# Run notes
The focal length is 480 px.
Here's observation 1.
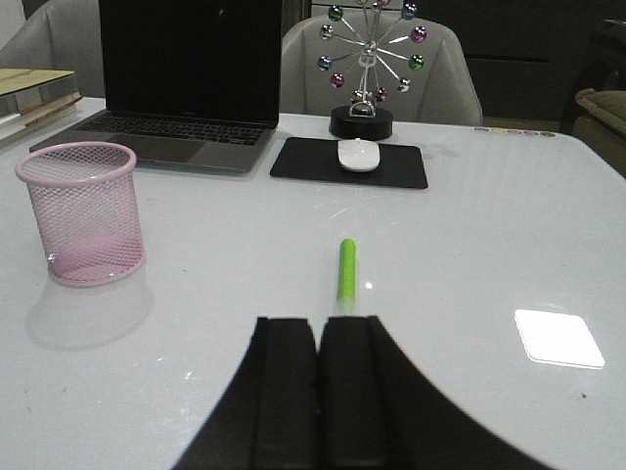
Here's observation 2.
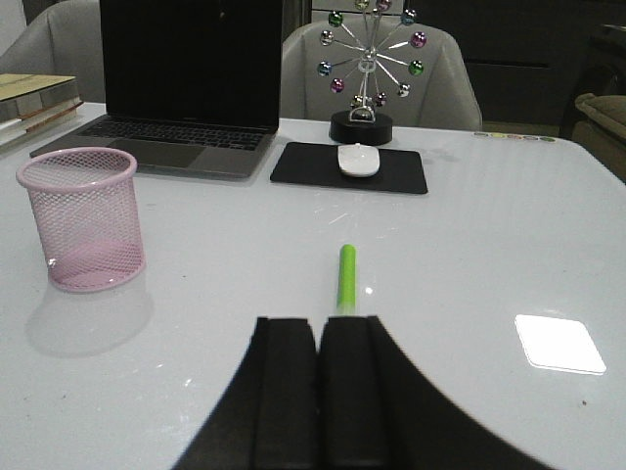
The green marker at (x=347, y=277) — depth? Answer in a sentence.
The depth is 42.0 centimetres.
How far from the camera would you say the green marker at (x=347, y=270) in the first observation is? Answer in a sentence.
Its depth is about 42.2 centimetres.
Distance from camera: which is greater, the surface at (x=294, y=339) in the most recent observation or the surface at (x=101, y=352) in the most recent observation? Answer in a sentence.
The surface at (x=101, y=352) in the most recent observation, it's more distant.
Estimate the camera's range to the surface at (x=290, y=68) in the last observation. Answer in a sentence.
It's about 99.5 centimetres away.
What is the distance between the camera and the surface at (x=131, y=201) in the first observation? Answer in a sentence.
I'd estimate 41.3 centimetres.
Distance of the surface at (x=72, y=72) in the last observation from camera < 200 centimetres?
Yes
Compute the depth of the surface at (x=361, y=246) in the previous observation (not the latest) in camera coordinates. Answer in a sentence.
I'd say 48.7 centimetres.
